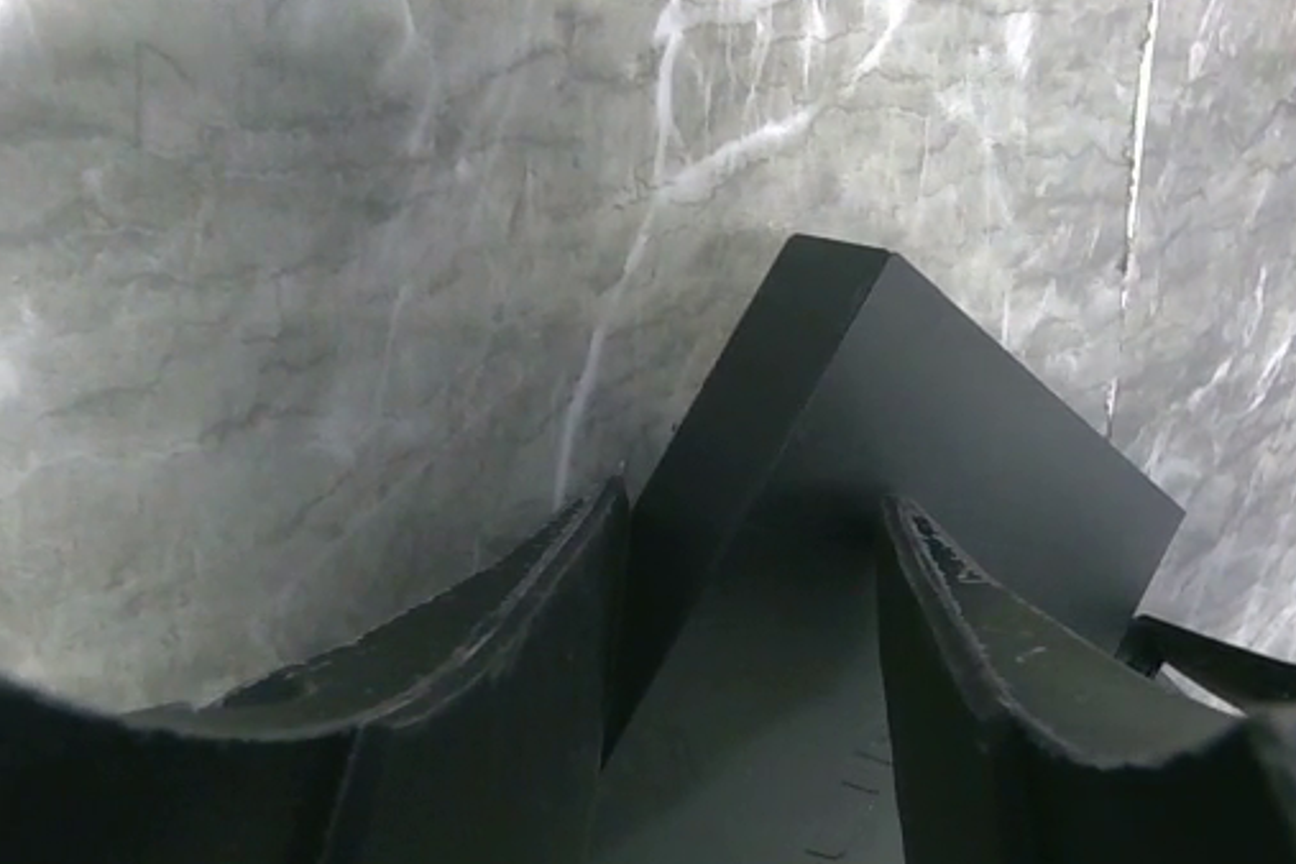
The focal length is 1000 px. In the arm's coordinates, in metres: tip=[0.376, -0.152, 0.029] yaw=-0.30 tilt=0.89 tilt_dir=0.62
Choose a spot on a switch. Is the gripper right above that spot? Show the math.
Switch: pixel (929, 443)
Spot straight below the gripper: (754, 516)
Gap right in the picture: about 0.025 m
Gap up in the picture: about 0.010 m
Picture right, in the arm's axes = (cos(yaw), sin(yaw)) = (cos(-0.30), sin(-0.30)) = (0.955, -0.296)
Picture up, in the arm's axes = (-sin(yaw), cos(yaw)) = (0.296, 0.955)
Move = gap right * picture right + gap up * picture up = 0.025 * (0.955, -0.296) + 0.010 * (0.296, 0.955) = (0.027, 0.002) m
Goal = tip + move = (0.376, -0.152) + (0.027, 0.002) = (0.403, -0.150) m
Distance to move = sqrt(0.027^2 + 0.002^2) = 0.027 m
Lined up (within 0.02 m)? 0.027 >= 0.02, so no
